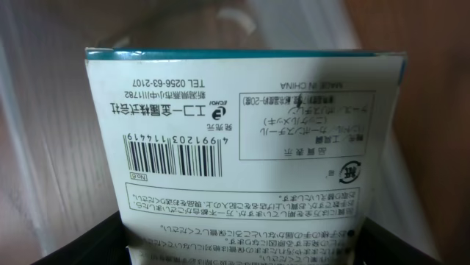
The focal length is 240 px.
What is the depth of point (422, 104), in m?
0.236
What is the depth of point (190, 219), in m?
0.069
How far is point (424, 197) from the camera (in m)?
0.228
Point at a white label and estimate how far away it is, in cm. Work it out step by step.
Pixel: (244, 138)
Edges: (108, 163), (378, 159)
Apparent size = √((378 - 108)² + (163 - 159)²) = 270 px
Physical size ≈ 7.1 cm
Depth = focal length × physical size / apparent size = 240 × 7.1 / 270 = 6.3 cm
